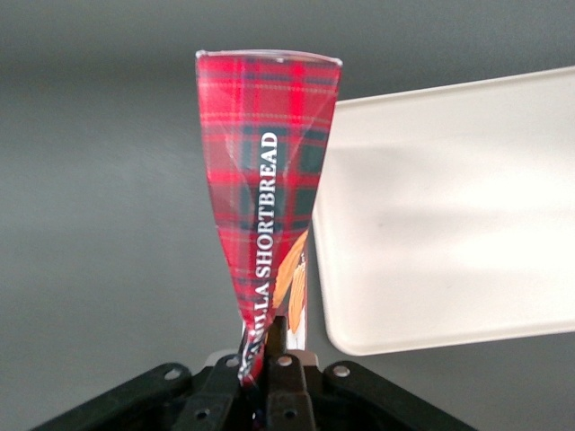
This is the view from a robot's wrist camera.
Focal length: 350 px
Question: What's the distance to the box seen at 269,180 from the camera position, in centimeters?
Answer: ~9.6 cm

Question: Depth reading at point 121,259, in centimeters?
Answer: ~37.7 cm

Question: what is distance of the beige-white tray seen at 448,206 to the camera
(Unit: centimeters)
Answer: ~35.5 cm

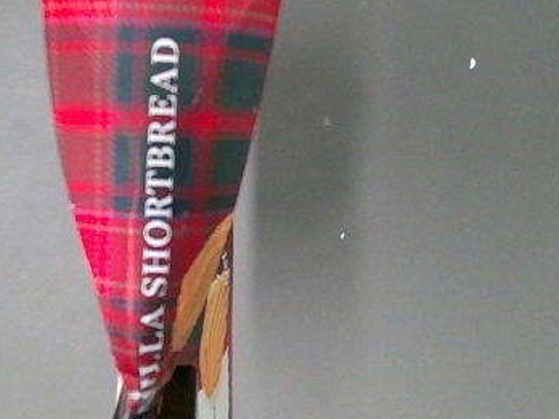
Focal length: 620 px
Question: What's the distance to point 375,347 from the camera position, in centimeters?
Answer: ~48.3 cm

Question: Depth reading at point 90,119, in centimeters?
Answer: ~9.5 cm

Question: what is distance of the red cookie box seen at 164,153 to the camera
(Unit: centimeters)
Answer: ~9.7 cm

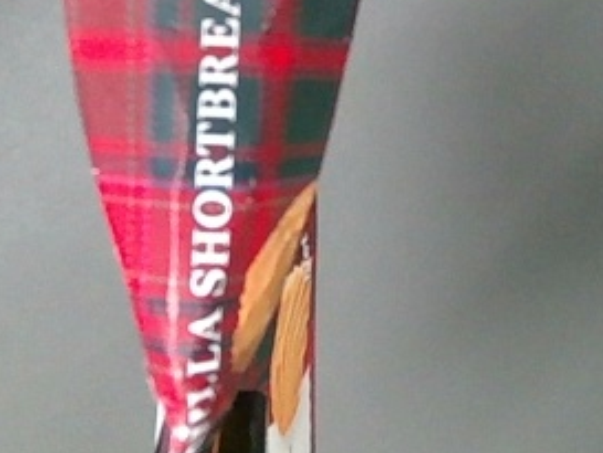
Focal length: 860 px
Question: What's the distance to point 570,281 from the camera position, in centimeters?
Answer: ~55.9 cm

Question: Depth reading at the red cookie box seen at 226,12, in centimeters?
Answer: ~9.5 cm

Question: what is distance of point 235,54 to the camera
(Unit: centimeters)
Answer: ~9.6 cm

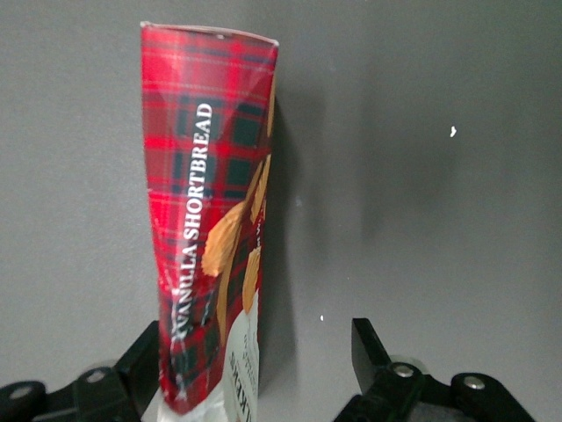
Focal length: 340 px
Question: What's the distance to the red cookie box seen at 211,255 from the camera position, in centimeters?
Answer: ~10.6 cm

Question: Depth reading at point 298,382, in centimeters?
Answer: ~25.1 cm

Question: what is distance of point 464,401 to the camera
(Unit: centimeters)
Answer: ~9.2 cm

